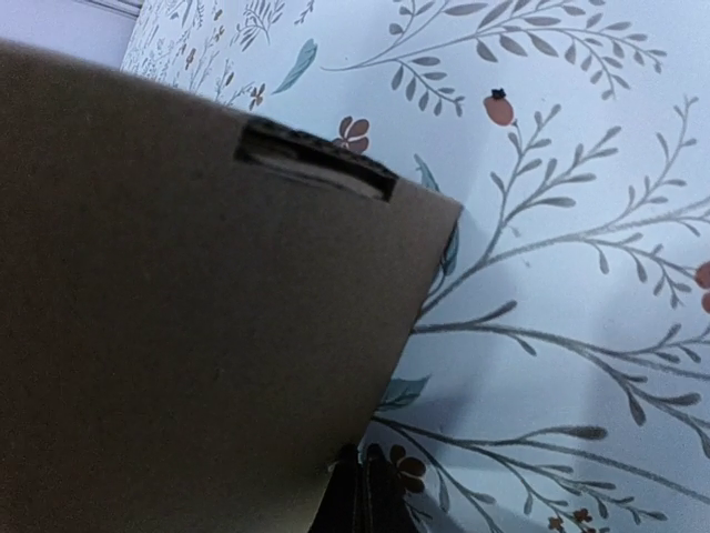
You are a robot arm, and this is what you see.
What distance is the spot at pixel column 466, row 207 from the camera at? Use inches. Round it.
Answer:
3 inches
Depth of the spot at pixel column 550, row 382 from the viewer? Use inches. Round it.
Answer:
3 inches
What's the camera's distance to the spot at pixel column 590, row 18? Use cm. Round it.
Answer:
6 centimetres
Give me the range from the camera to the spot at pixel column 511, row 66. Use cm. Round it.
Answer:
8 centimetres
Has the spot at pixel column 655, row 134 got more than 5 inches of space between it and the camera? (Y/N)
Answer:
N
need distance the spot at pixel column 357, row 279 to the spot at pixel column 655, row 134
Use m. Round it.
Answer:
0.07 metres
